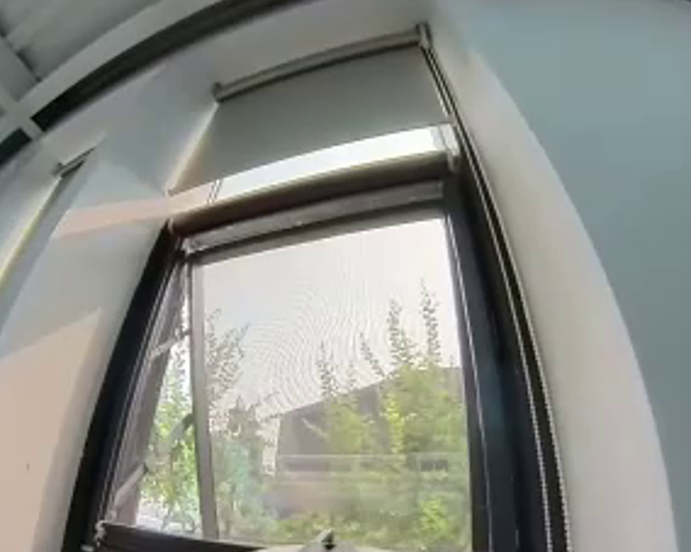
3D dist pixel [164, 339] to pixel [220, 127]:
28 inches
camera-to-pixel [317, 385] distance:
32 inches
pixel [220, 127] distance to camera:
45 inches
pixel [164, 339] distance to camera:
32 inches
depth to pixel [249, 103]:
48 inches
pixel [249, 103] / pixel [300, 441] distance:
42 inches
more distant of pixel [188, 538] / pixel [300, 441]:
pixel [300, 441]
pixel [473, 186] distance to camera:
27 inches
